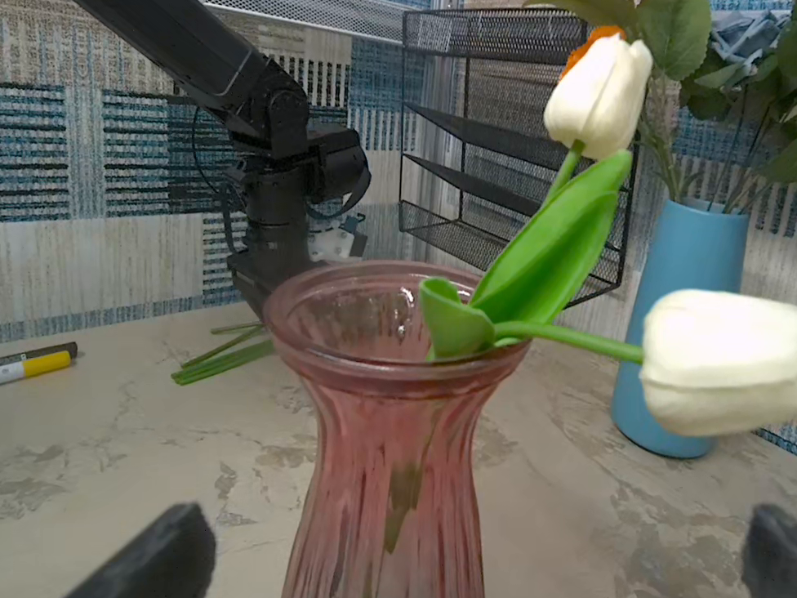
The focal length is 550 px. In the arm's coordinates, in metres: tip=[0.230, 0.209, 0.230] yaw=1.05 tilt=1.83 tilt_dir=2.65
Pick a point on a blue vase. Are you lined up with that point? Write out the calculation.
Blue vase: pixel (698, 240)
Where the gripper would land if it went straight down: below the picture
Gap right in the picture ≈ 0.200 m
Gap up in the picture ≈ 0.377 m
Picture right, in the arm's axes = (cos(yaw), sin(yaw)) = (cos(1.05), sin(1.05)) = (0.498, 0.867)
Picture up, in the arm's axes = (-sin(yaw), cos(yaw)) = (-0.867, 0.498)
Move = gap right * picture right + gap up * picture up = 0.200 * (0.498, 0.867) + 0.377 * (-0.867, 0.498) = (-0.227, 0.361) m
New position = tip + move = (0.230, 0.209) + (-0.227, 0.361) = (0.003, 0.570) m
Length of the move = sqrt((-0.227)^2 + 0.361^2) = 0.426 m
Lined up (within 0.02 m)? 0.426 >= 0.02, so no
